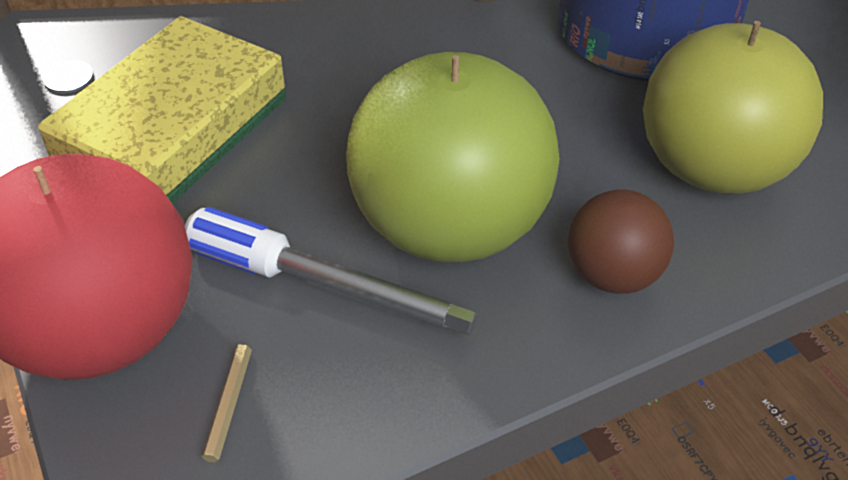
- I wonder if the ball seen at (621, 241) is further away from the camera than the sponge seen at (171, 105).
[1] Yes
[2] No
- 2
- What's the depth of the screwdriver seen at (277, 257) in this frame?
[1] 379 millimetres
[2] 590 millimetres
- 1
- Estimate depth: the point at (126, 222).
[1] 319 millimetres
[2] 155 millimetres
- 1
